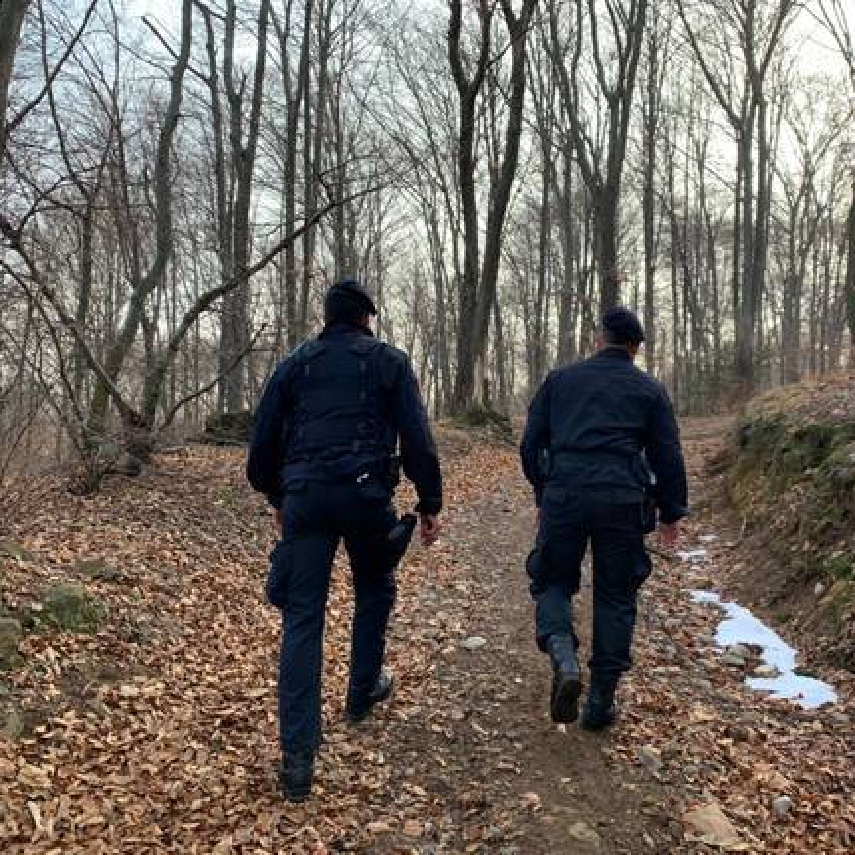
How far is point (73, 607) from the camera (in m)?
4.92
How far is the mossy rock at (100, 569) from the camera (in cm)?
569.1
